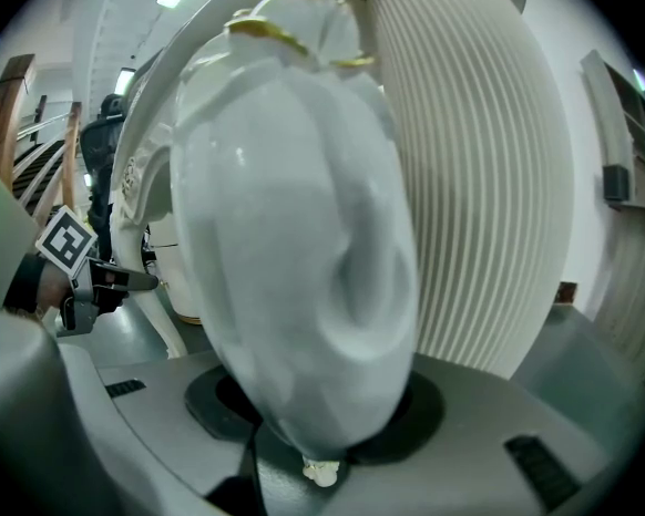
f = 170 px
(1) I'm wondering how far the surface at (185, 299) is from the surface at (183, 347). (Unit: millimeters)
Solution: The surface at (183, 347) and the surface at (185, 299) sit about 185 millimetres from each other.
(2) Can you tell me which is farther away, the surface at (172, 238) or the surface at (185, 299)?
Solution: Comparing the surface at (185, 299) and the surface at (172, 238), the more distant object is the surface at (185, 299).
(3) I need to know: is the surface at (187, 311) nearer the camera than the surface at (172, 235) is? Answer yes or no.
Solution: No.
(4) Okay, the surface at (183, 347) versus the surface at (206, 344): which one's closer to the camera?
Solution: When the surface at (183, 347) and the surface at (206, 344) are compared by distance to the camera, the closer is the surface at (183, 347).
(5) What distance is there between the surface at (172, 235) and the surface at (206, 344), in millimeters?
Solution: The surface at (172, 235) and the surface at (206, 344) sit about 291 millimetres from each other.
